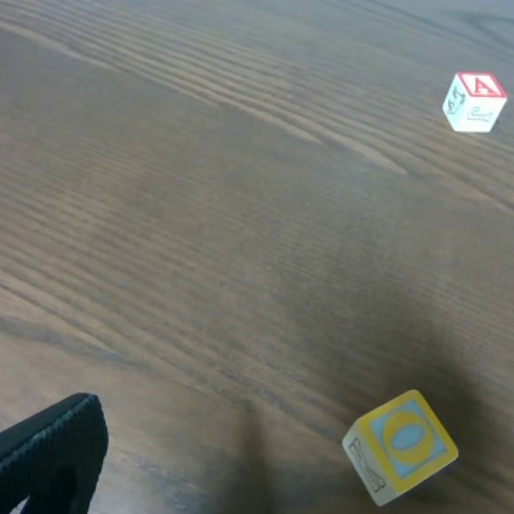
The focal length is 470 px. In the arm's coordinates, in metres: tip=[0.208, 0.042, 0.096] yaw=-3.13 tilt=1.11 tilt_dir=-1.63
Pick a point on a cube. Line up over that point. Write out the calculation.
Cube: at (400, 447)
Going straight down, the gripper lands at: (270, 509)
Gap right in the picture ≈ 0.044 m
Gap up in the picture ≈ 0.016 m
Picture right, in the arm's axes = (cos(yaw), sin(yaw)) = (cos(-3.13), sin(-3.13)) = (-1.000, -0.012)
Picture up, in the arm's axes = (-sin(yaw), cos(yaw)) = (0.012, -1.000)
Move = gap right × picture right + gap up × picture up = 0.044 × (-1.000, -0.012) + 0.016 × (0.012, -1.000) = (-0.044, -0.017) m
Target = tip + move = (0.208, 0.042) + (-0.044, -0.017) = (0.164, 0.025) m
Distance to move = √((-0.044)² + (-0.017)²) = 0.047 m
Lined up before the move (within 0.02 m)? 0.047 ≥ 0.02, so no
